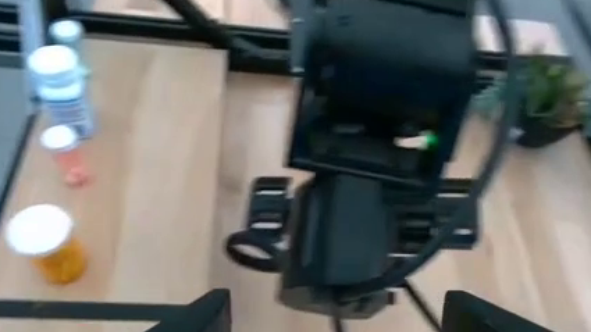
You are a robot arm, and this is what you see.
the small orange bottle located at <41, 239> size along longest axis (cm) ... 7
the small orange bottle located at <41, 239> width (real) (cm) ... 4
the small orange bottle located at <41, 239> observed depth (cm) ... 34
